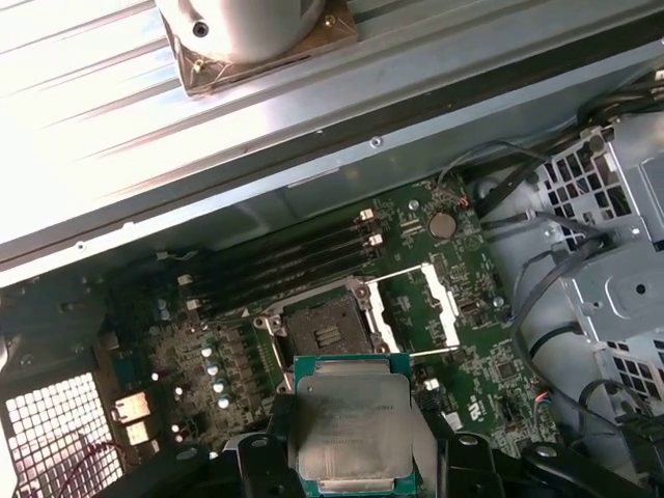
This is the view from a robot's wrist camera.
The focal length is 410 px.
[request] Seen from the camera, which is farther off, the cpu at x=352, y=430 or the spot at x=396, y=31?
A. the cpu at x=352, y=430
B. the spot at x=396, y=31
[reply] B
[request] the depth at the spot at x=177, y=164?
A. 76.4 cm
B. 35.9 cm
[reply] B
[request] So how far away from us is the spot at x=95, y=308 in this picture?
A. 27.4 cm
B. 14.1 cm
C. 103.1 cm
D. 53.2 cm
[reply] A
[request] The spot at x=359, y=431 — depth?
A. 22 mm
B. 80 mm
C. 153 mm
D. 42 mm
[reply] C
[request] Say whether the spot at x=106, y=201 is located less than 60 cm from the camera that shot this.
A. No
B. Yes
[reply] B
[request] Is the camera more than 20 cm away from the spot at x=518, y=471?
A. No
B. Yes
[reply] A
